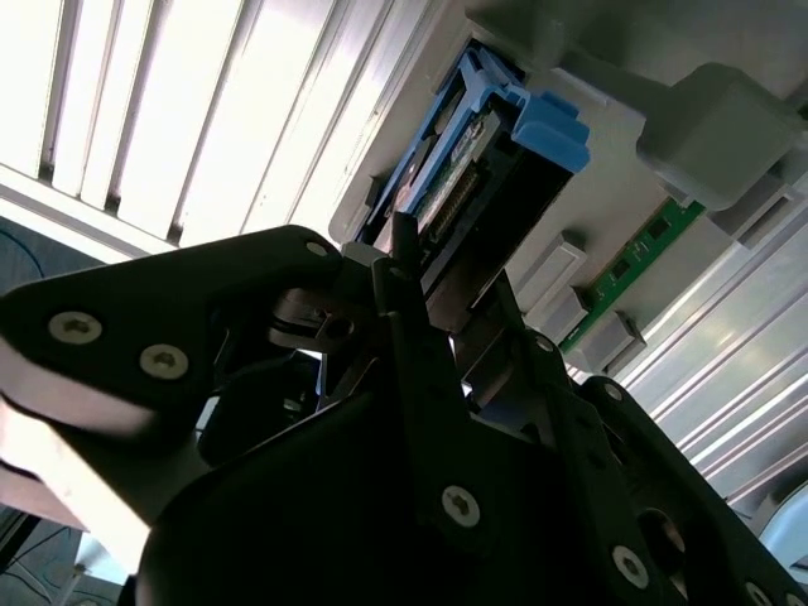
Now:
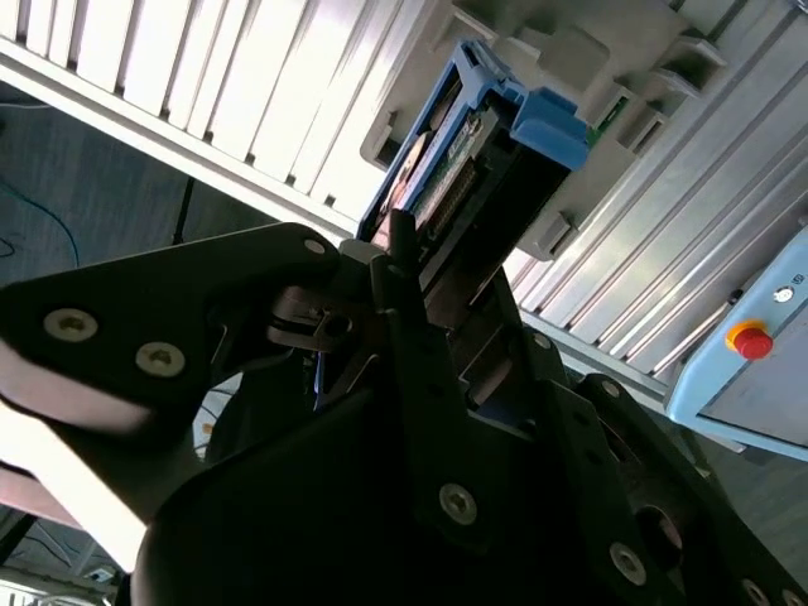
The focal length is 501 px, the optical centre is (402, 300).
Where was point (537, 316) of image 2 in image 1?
hidden
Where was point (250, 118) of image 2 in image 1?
[171, 173]
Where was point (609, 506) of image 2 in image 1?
on the gripper
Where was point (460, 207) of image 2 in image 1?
moved
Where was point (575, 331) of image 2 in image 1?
hidden
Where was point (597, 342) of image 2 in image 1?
hidden
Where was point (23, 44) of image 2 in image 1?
out of view
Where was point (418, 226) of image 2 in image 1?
moved
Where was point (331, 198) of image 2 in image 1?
hidden
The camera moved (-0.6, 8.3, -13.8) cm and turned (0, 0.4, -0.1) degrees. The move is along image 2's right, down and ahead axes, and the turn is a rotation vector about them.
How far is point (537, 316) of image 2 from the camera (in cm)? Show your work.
Match in image 1: hidden, so can't triangulate
Estimated depth ≈ 52.0 cm
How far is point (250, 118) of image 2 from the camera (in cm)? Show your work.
Match in image 1: (171, 173)
Lens distortion: small
Without the rotation = (171, 173) rotated by (0, -0.4, 0.1) degrees = (167, 172)
Disparity in x = 167 − 250 = -83 px
Pixels from centre = 167 − 402 = -235 px
Depth = (focal length × move right − pixels from centre × move ahead) / disparity = (501 × (-0.6) − (-235) × (-13.8)) / (-83) = (-300.6 − 3243) / (-83) = -3543.6 / (-83) = 42.7 cm
